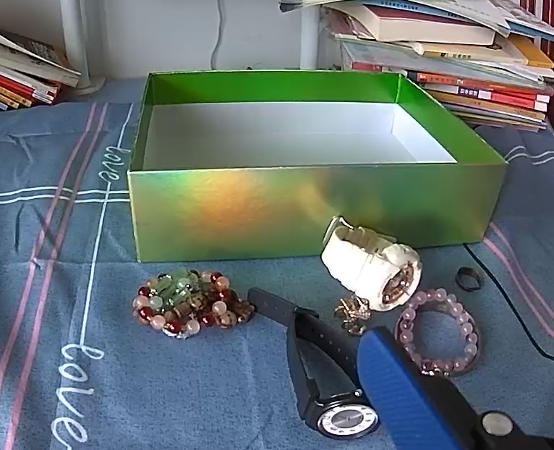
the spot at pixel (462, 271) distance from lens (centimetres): 30.8
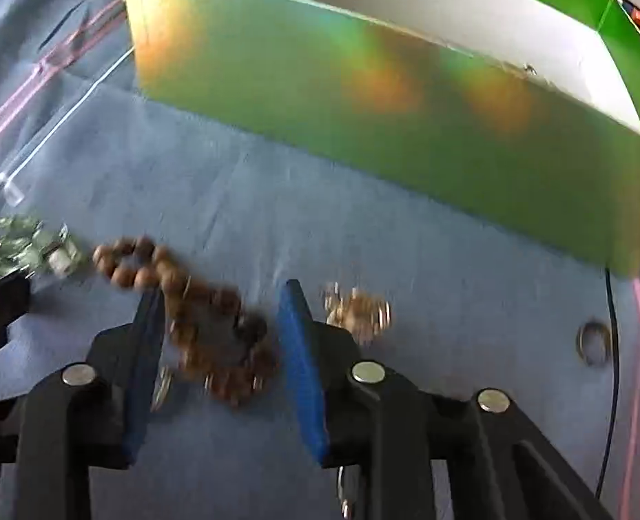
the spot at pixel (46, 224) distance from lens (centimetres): 14.3
